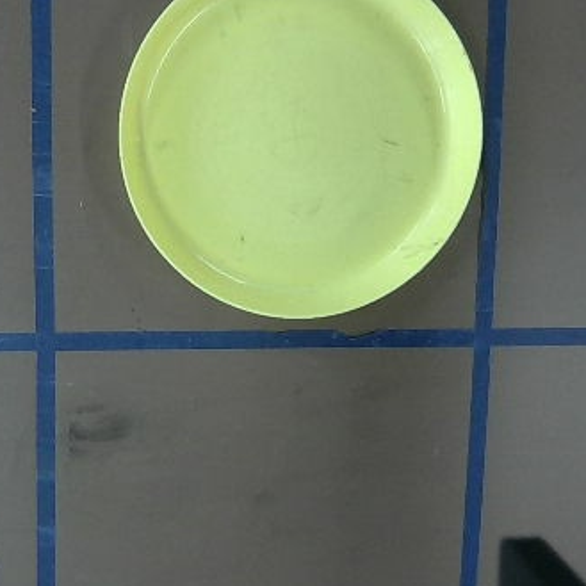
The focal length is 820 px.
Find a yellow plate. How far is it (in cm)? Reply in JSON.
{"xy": [300, 113], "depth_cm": 43.0}
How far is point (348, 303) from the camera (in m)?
0.434
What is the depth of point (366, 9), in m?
0.423
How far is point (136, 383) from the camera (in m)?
0.443
